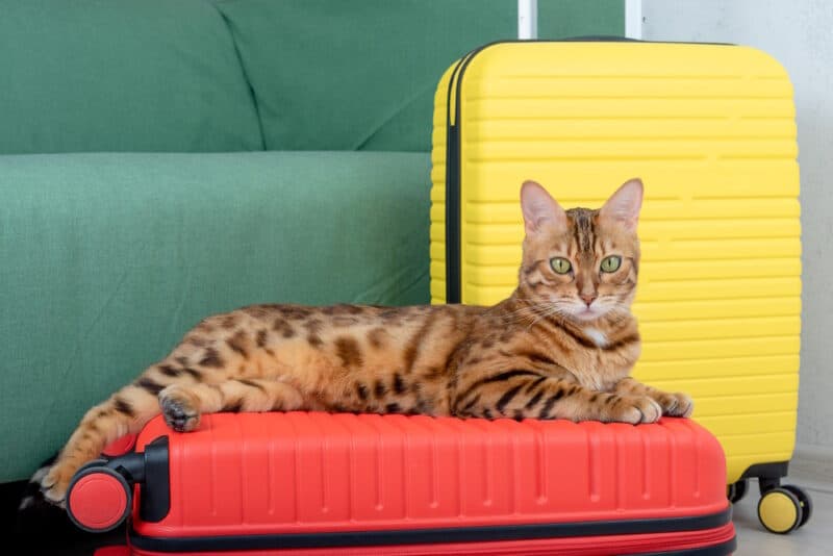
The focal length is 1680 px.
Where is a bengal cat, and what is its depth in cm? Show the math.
Pixel: (421, 346)
Edges: (82, 419), (629, 304)
Size in the image = √((629 - 82)² + (419 - 304)²) = 559 px
Physical size ≈ 52.9 cm
Distance from the camera = focal length · physical size / size in the image = 1680 · 52.9 / 559 = 159.0 cm
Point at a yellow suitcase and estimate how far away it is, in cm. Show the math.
Pixel: (685, 211)
Edges: (489, 45), (806, 515)
Size in the image = √((806 - 489)² + (515 - 45)²) = 567 px
Physical size ≈ 59.5 cm
Distance from the camera = focal length · physical size / size in the image = 1680 · 59.5 / 567 = 176.3 cm
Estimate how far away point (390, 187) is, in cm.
191.9
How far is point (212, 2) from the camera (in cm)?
229.1
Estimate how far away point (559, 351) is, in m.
1.587
